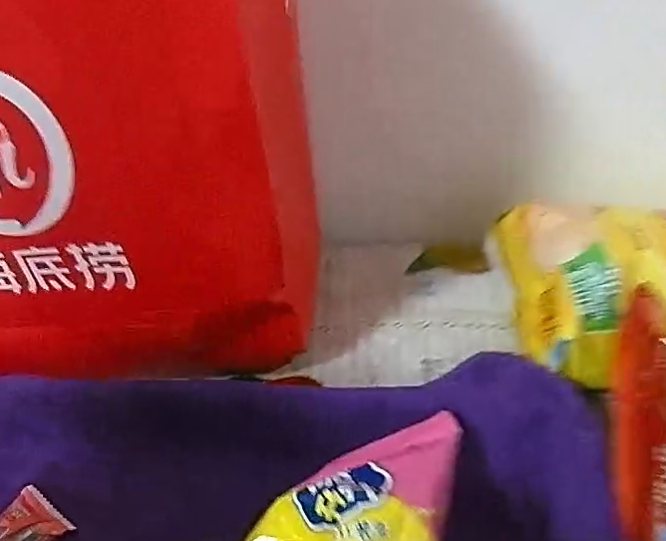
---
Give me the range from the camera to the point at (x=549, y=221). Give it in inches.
Approximately 12.5 inches
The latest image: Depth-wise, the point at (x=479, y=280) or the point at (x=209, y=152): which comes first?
The point at (x=209, y=152)
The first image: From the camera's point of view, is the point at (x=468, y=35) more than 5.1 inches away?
Yes
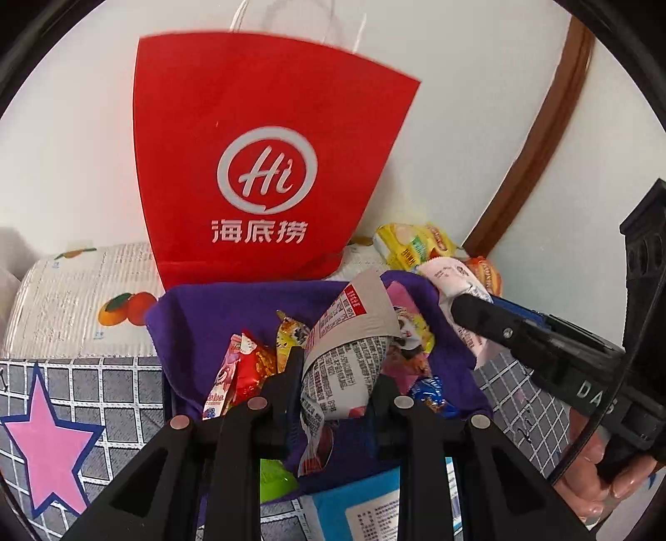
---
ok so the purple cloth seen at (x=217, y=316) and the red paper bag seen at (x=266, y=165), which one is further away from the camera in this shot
The purple cloth
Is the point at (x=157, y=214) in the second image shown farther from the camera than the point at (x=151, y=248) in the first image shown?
No
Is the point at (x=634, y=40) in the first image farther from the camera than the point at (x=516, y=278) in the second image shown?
No
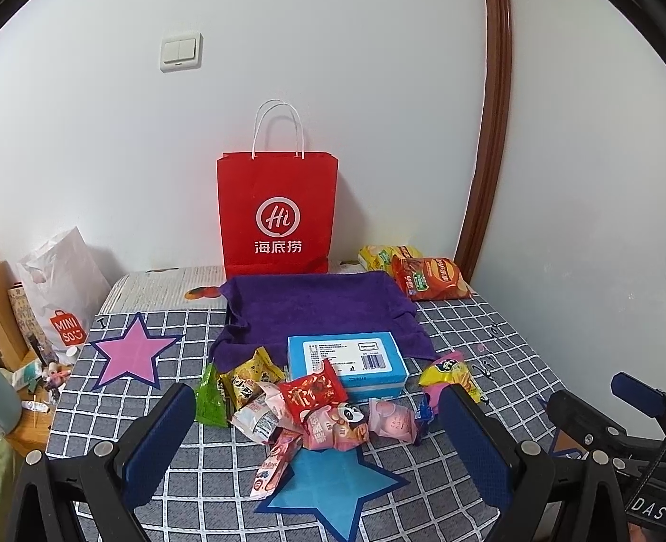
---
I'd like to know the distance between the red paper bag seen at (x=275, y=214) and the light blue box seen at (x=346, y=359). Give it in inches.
Approximately 12.5 inches
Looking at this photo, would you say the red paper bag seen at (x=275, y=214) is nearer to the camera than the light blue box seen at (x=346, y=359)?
No
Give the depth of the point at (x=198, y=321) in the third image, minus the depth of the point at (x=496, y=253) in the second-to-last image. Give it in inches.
-4.8 inches
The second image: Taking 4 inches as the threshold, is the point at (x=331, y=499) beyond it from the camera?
Yes
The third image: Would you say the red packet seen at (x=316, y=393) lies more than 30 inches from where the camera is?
No
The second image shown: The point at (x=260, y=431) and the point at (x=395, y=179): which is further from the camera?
The point at (x=395, y=179)
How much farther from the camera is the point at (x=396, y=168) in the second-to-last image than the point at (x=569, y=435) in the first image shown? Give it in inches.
5.7 inches
